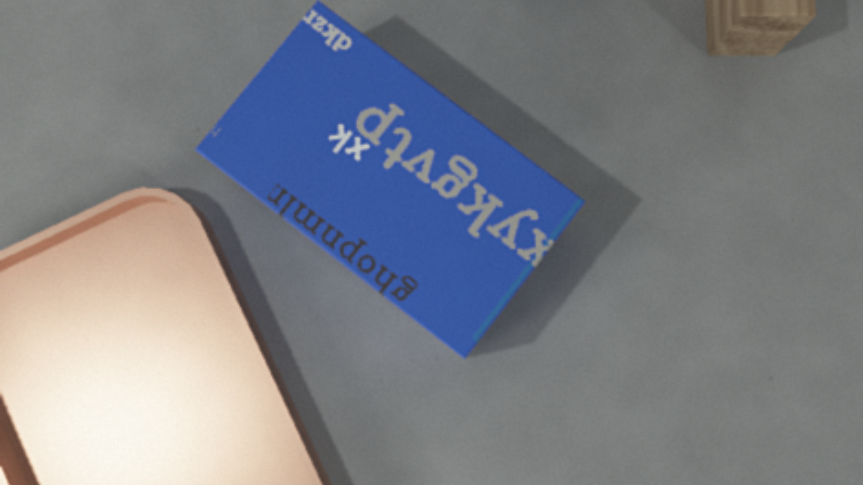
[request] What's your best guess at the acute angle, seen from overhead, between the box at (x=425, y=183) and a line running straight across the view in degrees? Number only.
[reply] 38
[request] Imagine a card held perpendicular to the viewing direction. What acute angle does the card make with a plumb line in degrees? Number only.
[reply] 82
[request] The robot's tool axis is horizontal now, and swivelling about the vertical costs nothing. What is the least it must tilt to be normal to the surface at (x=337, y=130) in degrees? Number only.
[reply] 90
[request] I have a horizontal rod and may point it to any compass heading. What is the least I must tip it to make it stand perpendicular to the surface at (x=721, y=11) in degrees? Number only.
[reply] 0
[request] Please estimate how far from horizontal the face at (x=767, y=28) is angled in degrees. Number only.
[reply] 90
